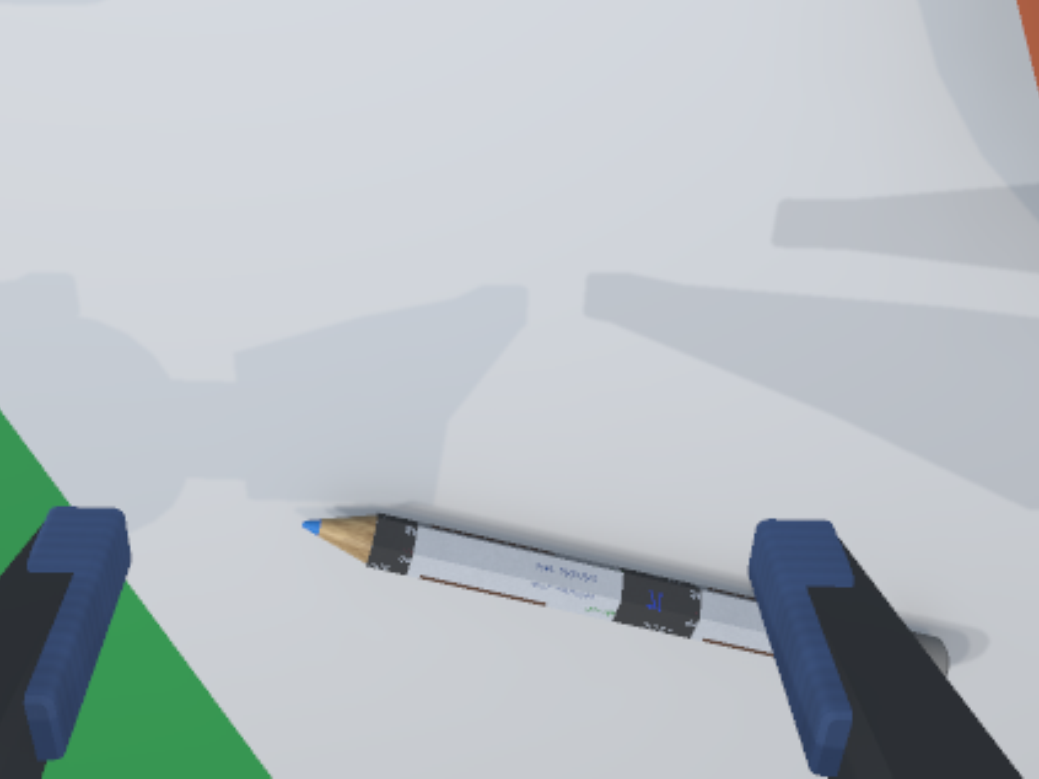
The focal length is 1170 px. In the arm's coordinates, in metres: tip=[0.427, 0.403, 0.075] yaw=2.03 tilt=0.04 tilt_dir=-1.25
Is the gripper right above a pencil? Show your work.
Pencil: pixel (558, 581)
Where the gripper would land: (463, 221)
Gap right in the image ≈ 0.019 m
Gap up in the image ≈ -0.067 m
Image right, in the arm's axes = (cos(yaw), sin(yaw)) = (cos(2.03), sin(2.03)) = (-0.443, 0.896)
Image up, in the arm's axes = (-sin(yaw), cos(yaw)) = (-0.896, -0.443)
Move = gap right · image right + gap up · image up = 0.019 · (-0.443, 0.896) + (-0.067) · (-0.896, -0.443) = (0.052, 0.047) m
New position = tip + move = (0.427, 0.403) + (0.052, 0.047) = (0.479, 0.450) m
Length of the move = √(0.052² + 0.047²) = 0.070 m
Lined up (within 0.02 m)? 0.070 ≥ 0.02, so no
